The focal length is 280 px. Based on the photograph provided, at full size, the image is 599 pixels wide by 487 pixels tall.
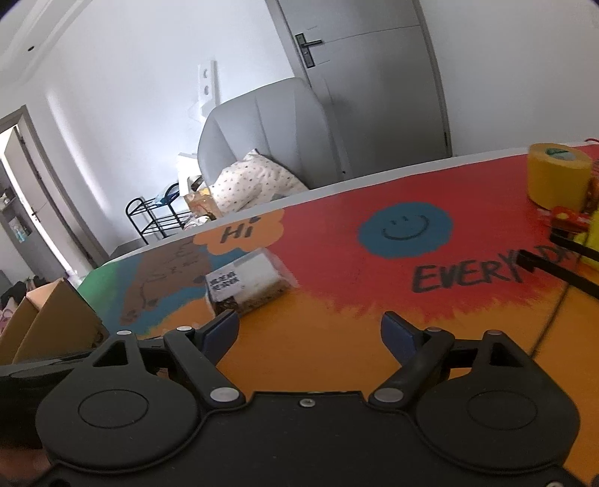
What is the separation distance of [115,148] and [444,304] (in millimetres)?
2632

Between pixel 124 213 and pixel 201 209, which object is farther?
pixel 124 213

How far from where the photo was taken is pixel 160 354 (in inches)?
3.18

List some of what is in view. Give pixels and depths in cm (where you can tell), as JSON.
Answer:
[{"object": "yellow tape roll", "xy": [558, 174]}, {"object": "mat", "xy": [318, 344], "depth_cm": 20.1}]

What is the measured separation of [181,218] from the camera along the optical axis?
76.65 inches

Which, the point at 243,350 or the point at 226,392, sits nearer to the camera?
the point at 226,392

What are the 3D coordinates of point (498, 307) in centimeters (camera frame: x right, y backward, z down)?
(13.8, -16.6, 4.3)

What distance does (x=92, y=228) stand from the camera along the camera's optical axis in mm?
2329

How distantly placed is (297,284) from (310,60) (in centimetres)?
170.0

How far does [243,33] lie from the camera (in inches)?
53.67

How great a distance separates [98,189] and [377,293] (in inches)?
117.59

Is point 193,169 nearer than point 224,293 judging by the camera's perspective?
No

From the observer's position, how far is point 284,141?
906 millimetres

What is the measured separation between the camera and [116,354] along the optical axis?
7.2cm

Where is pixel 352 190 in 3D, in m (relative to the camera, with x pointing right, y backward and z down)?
(0.060, -0.371, -0.077)

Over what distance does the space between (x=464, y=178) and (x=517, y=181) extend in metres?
0.072

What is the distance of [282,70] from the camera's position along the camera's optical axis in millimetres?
1523

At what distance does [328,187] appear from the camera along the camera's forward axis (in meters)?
0.405
